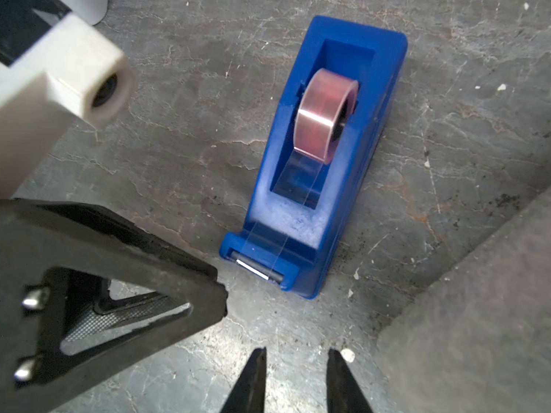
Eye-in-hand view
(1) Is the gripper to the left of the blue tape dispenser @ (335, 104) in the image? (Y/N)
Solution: Y
